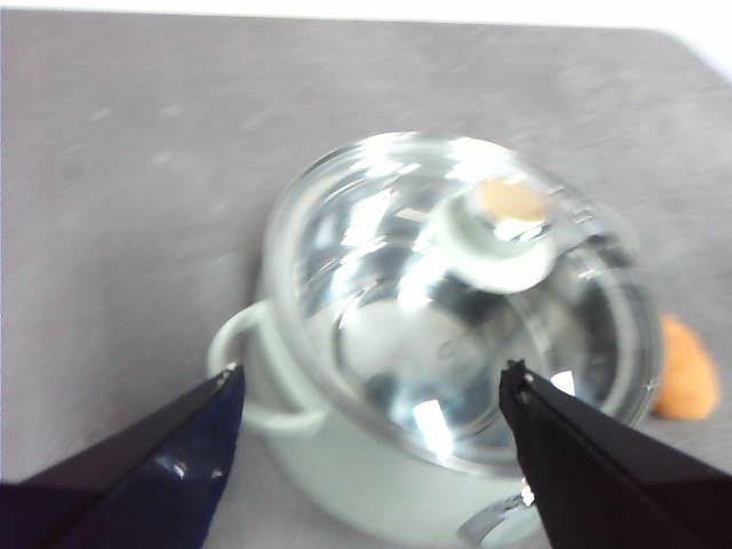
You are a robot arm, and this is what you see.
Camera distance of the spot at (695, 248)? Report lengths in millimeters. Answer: 604 mm or so.
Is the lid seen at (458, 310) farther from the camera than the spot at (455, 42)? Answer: No.
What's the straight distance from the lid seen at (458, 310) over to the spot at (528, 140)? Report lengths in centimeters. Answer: That's roughly 32 cm.
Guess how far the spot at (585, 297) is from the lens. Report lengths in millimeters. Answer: That's 364 mm.
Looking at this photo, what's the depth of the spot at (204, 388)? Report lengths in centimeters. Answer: Roughly 12 cm.
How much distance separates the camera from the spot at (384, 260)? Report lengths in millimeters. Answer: Approximately 425 mm.
